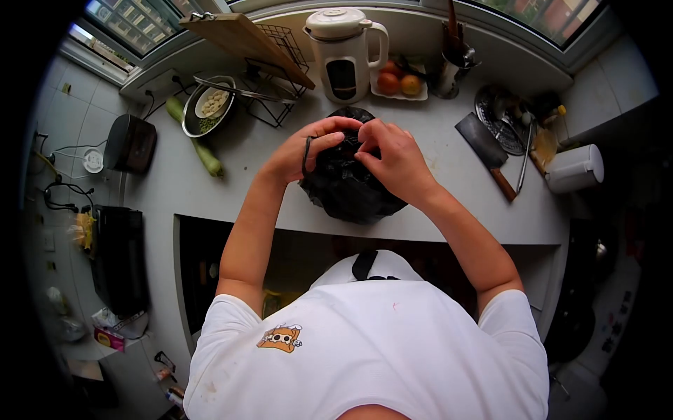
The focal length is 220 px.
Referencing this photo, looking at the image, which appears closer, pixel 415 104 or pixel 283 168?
pixel 283 168

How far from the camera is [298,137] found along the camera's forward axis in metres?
0.289

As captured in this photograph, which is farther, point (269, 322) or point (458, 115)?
point (458, 115)

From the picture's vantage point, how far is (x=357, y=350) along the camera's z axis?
0.647 ft

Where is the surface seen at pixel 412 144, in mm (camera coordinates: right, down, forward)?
(88, -88, 281)

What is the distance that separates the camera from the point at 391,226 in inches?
23.72

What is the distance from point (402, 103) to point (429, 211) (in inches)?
19.11

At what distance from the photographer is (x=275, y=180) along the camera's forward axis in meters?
0.310

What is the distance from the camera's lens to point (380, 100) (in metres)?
0.612

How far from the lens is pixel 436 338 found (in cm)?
19.8

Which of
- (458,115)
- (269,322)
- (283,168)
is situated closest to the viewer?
(269,322)

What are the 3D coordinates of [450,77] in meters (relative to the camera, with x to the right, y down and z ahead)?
(0.303, -0.390, 0.505)

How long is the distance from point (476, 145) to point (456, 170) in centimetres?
11.4

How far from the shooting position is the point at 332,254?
51.88 inches

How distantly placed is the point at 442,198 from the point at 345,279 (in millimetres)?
226

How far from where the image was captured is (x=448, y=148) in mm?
584

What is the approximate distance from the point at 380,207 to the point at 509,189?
1.671ft

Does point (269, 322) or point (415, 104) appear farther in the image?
point (415, 104)

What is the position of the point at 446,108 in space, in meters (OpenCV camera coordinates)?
(0.317, -0.329, 0.601)

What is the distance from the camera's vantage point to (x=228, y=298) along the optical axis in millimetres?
258

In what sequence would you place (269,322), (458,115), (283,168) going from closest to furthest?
(269,322) → (283,168) → (458,115)

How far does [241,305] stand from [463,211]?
13.42 inches

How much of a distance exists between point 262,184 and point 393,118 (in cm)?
47.8
